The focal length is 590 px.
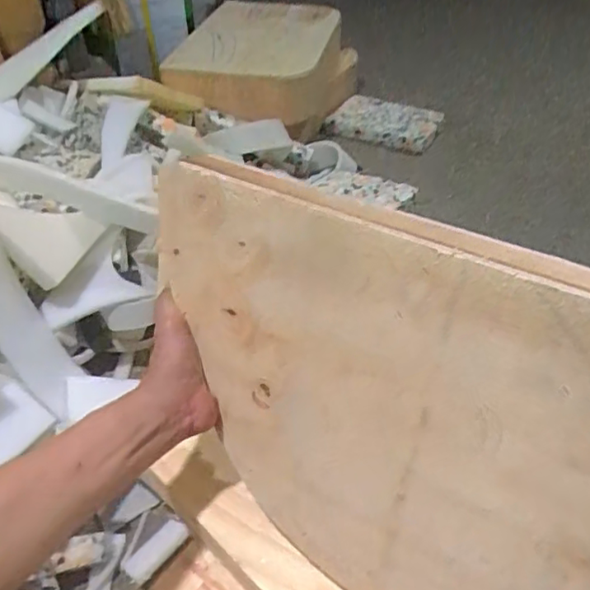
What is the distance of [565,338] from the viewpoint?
1.051 feet

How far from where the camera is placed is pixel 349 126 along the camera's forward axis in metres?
1.464

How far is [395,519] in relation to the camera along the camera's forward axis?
1.401 ft

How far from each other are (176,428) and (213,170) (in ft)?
0.679

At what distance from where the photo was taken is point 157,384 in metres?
0.469

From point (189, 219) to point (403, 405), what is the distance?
0.724 ft

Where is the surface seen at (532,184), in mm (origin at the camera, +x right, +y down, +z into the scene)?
(534, -249, 1332)

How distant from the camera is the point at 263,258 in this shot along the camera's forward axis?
435mm

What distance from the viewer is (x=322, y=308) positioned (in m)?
0.414

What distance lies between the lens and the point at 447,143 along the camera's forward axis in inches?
55.91

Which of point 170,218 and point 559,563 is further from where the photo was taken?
point 170,218

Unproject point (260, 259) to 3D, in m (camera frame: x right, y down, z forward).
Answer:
(-0.025, -0.026, 0.437)

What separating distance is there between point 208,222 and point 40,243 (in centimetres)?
44.8

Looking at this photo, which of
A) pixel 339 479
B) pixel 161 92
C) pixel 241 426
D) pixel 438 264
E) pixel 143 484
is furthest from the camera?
pixel 161 92

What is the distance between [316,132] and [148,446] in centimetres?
111.9

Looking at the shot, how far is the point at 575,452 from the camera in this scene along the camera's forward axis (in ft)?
1.095

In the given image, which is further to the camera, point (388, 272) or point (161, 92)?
point (161, 92)

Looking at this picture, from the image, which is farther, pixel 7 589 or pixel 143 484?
pixel 143 484

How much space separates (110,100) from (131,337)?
0.549m

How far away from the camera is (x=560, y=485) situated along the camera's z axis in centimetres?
34.4

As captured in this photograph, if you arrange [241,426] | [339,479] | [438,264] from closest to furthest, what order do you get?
[438,264] < [339,479] < [241,426]

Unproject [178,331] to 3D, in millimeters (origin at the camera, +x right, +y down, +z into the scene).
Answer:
(-99, 31, 501)

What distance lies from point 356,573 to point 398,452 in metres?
0.133
